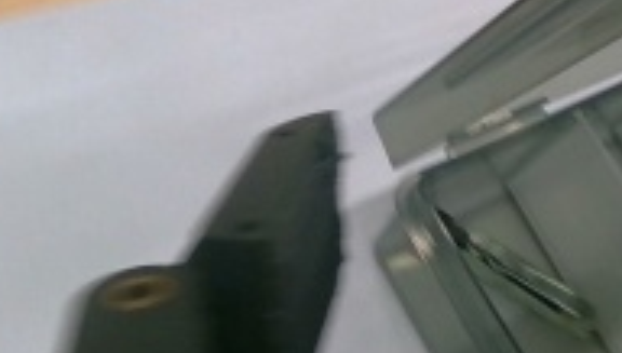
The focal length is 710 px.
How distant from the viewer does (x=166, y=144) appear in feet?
0.611

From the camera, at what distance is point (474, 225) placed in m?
0.193

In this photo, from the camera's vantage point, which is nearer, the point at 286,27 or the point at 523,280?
the point at 523,280

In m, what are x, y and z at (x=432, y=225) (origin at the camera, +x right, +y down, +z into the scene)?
(0.026, 0.010, 0.147)

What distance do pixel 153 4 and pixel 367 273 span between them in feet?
0.310

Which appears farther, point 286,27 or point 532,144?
point 286,27

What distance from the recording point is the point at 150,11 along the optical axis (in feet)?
0.661

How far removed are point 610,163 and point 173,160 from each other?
0.108 metres

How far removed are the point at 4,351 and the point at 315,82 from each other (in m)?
0.101

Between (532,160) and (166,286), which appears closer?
(166,286)

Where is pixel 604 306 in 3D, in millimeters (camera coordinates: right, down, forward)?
(80, 36, 183)

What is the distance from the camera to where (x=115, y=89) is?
0.190 metres

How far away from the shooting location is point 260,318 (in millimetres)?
81

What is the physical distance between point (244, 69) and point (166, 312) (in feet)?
0.444

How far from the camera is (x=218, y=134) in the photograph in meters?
0.190

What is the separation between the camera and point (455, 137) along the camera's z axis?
0.527 feet

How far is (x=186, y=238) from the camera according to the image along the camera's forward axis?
177 millimetres

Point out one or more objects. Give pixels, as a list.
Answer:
- small metal ring (523, 267)
